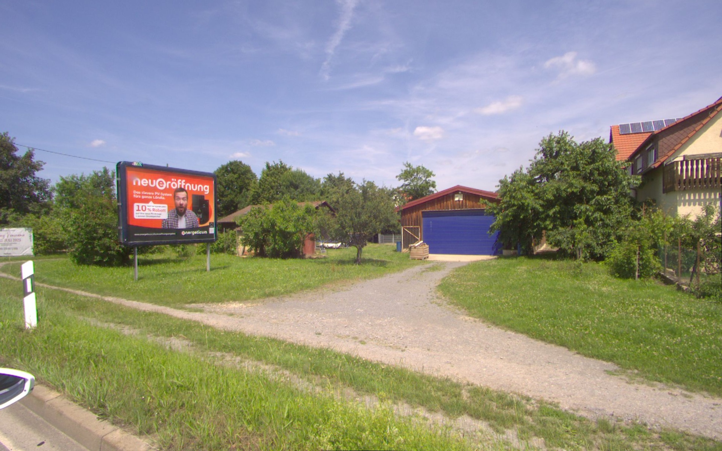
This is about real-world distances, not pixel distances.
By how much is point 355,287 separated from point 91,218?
12.8 meters

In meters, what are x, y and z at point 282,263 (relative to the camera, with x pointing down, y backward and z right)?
(1.53, -18.92, -4.05)

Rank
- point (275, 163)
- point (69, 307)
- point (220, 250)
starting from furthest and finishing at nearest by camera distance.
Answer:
point (275, 163) → point (220, 250) → point (69, 307)

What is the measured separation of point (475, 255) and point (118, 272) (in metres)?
21.9

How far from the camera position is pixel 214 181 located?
621 inches

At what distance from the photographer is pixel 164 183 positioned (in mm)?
13920

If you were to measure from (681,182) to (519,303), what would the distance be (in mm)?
11646

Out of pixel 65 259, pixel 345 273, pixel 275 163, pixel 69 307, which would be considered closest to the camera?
pixel 69 307

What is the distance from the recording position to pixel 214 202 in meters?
15.8

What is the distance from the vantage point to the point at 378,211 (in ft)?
61.9

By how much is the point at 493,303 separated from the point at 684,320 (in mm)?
3472

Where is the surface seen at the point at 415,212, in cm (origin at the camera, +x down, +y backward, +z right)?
(-150, -2910, 424)

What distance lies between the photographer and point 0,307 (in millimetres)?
6532

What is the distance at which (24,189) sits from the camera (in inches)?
1110

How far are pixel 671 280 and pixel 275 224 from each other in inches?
672

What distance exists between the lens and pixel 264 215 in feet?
75.9

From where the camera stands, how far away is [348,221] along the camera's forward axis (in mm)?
17959

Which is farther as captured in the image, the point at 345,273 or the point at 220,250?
the point at 220,250

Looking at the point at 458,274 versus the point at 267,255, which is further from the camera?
the point at 267,255

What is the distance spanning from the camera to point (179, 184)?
14.4 metres

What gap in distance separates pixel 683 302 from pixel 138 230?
16262 mm

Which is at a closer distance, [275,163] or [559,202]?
[559,202]

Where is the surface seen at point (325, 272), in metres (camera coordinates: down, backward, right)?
(1.61, -15.56, -1.54)
